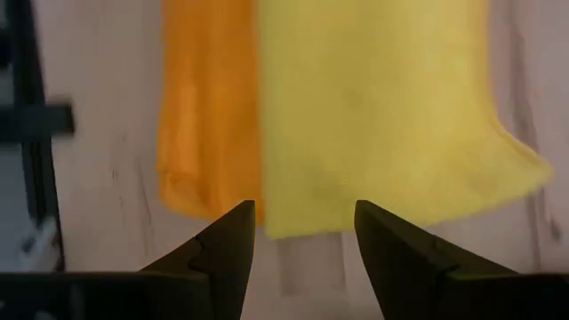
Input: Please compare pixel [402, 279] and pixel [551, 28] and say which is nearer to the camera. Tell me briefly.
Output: Between pixel [402, 279] and pixel [551, 28], the one that comes first in depth is pixel [402, 279].
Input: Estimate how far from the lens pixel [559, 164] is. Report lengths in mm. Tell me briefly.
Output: The depth of pixel [559, 164] is 201 mm.
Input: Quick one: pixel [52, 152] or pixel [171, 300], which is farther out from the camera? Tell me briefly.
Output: Out of pixel [171, 300] and pixel [52, 152], the one further from the camera is pixel [52, 152].
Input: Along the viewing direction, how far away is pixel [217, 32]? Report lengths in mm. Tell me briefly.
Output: Pixel [217, 32] has a depth from the camera of 161 mm.
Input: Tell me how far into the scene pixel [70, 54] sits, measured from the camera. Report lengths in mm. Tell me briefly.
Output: Pixel [70, 54] sits 193 mm from the camera.
